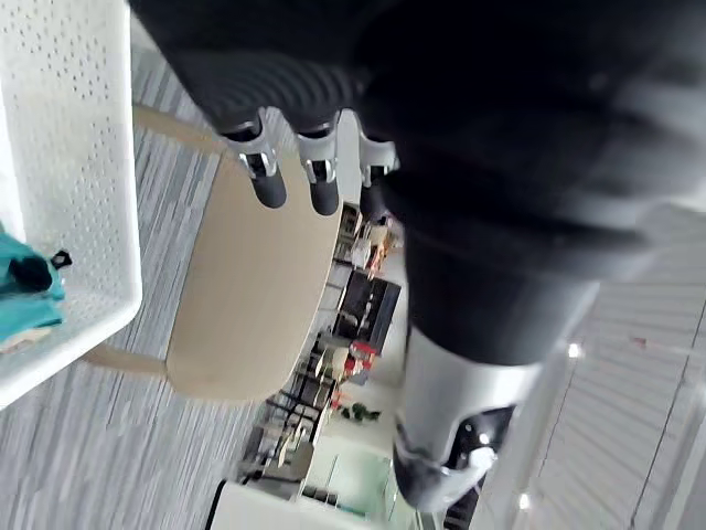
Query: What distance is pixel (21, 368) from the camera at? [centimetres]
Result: Pixel (21, 368) lies at roughly 28.8 centimetres from the camera.
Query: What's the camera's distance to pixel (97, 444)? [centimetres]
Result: The depth of pixel (97, 444) is 115.7 centimetres.
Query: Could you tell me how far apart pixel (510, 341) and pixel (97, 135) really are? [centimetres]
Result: In the real scene, pixel (510, 341) and pixel (97, 135) are separated by 39.0 centimetres, point to point.
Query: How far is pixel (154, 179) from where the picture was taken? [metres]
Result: Along the camera's viewing axis, pixel (154, 179) is 1.082 metres out.
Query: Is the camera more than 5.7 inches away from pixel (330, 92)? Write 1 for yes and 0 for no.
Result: 0
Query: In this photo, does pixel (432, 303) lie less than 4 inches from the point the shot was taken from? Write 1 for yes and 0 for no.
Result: 1
